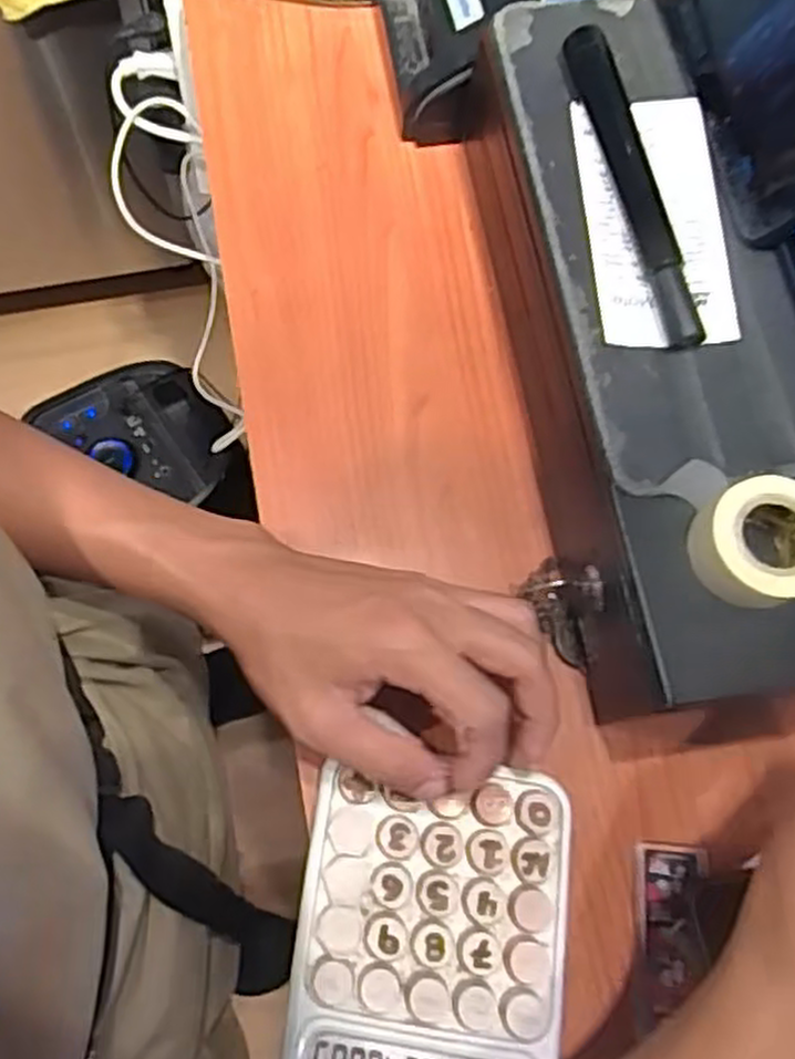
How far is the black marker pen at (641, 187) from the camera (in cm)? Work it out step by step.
Opposite edges: (576, 29), (693, 347)
True size parallel to the image plane ≈ 14.9 cm
Apparent size = sqrt((693 - 576)^2 + (347 - 29)^2) = 339 px
Focal length ≈ 830 px
Depth = focal length * true size / apparent size = 830 * 14.9 / 339 = 36.5 cm
